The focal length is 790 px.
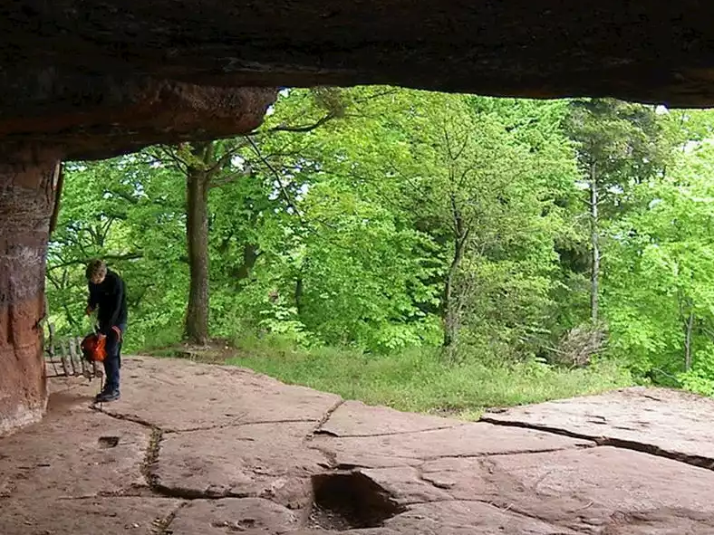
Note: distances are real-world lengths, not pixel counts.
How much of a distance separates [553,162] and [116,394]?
9.20 meters

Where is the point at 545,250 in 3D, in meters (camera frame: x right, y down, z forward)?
(4.08, -0.38, 17.66)

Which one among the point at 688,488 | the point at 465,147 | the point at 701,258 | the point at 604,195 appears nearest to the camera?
the point at 688,488

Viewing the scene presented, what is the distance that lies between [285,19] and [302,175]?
1242cm

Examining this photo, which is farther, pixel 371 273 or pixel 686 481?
pixel 371 273

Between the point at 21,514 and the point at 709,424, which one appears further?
the point at 709,424

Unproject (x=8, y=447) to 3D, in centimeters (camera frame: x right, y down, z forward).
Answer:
(-328, 170, 722)

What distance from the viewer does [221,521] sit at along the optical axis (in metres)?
5.77

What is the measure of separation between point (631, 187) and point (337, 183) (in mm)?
7810

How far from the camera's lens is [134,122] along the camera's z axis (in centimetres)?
562

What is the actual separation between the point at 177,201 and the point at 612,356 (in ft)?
32.2

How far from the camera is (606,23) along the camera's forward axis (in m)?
3.27

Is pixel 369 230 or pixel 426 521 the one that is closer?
pixel 426 521

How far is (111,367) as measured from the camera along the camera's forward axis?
9.30m

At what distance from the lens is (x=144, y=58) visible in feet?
12.9

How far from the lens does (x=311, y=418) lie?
29.2ft

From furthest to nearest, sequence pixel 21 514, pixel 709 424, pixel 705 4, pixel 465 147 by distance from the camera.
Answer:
pixel 465 147 → pixel 709 424 → pixel 21 514 → pixel 705 4

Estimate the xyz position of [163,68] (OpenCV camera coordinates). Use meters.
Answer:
(-1.04, -1.07, 4.18)

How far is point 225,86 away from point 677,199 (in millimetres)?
14590

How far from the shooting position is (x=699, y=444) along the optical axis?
833 centimetres

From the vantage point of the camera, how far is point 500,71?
12.7 feet

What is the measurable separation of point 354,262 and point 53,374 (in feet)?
27.7

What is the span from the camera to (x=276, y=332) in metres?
17.1
